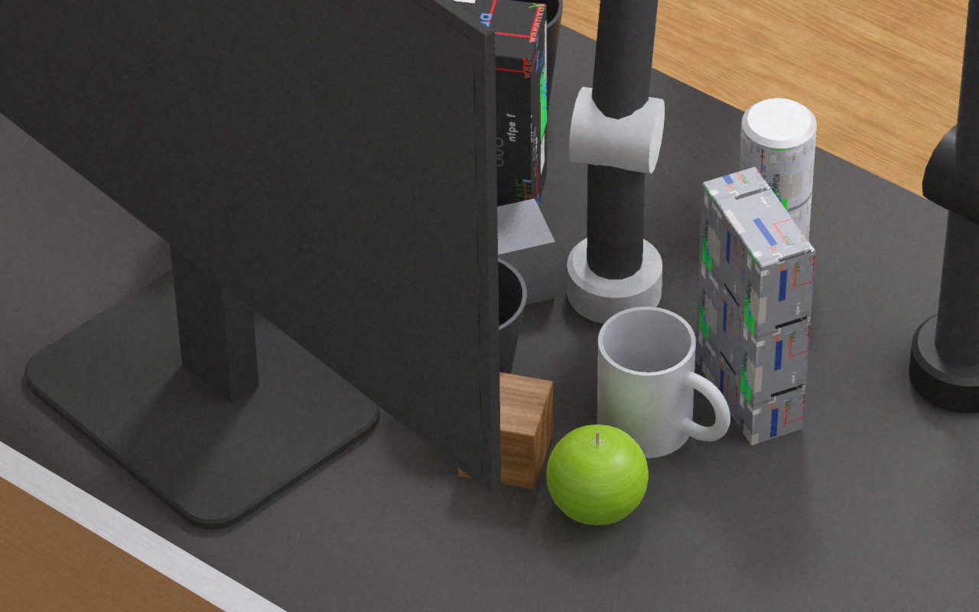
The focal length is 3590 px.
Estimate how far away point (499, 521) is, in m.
2.452
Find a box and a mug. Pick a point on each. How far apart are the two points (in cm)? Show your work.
Box: at (754, 304), depth ~ 241.2 cm
Mug: at (653, 381), depth ~ 243.9 cm
Offset across the image ~ 8.4 cm
Depth offset = 243.9 - 241.2 = 2.7 cm
Straight-line distance = sqrt(offset across the image**2 + depth offset**2) = sqrt(8.4**2 + 2.7**2) = 8.8 cm
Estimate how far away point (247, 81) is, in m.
2.246
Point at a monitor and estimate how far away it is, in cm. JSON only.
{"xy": [279, 217], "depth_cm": 230.5}
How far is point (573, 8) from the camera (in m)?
4.002
